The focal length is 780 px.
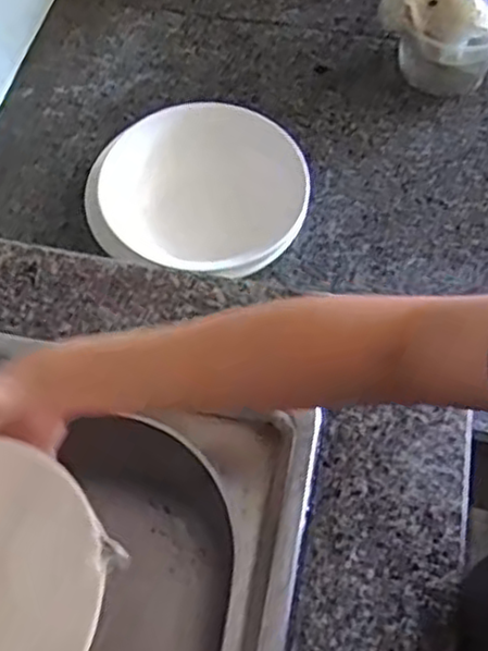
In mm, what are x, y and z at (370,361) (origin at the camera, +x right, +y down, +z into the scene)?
(67, 19, 419)

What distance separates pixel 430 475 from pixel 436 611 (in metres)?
0.083

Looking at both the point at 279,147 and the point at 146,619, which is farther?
the point at 279,147

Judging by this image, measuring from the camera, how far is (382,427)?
0.515 meters

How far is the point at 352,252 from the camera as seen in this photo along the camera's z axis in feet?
2.341

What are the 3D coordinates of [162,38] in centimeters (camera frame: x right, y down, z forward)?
(-8.8, -30.9, 83.9)

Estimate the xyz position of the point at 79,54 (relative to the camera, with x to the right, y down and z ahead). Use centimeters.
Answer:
(-17.6, -29.0, 82.7)

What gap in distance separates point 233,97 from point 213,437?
16.85 inches

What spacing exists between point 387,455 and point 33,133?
1.621 feet

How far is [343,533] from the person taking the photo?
48.2 centimetres

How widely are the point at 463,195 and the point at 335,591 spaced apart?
0.427 meters

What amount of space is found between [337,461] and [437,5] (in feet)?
1.527

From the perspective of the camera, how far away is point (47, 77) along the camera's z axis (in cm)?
80.4

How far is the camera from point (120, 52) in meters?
0.831

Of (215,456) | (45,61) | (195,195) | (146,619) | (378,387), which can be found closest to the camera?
(378,387)

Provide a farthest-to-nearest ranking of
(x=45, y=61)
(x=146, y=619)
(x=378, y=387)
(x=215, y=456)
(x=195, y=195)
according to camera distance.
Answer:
(x=45, y=61) > (x=195, y=195) > (x=146, y=619) > (x=215, y=456) > (x=378, y=387)

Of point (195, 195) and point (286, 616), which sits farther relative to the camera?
point (195, 195)

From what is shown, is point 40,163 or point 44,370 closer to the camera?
point 44,370

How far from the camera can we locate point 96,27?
842 millimetres

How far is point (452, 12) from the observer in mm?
740

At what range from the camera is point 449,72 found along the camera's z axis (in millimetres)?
792

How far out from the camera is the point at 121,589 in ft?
2.003

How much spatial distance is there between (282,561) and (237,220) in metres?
0.319
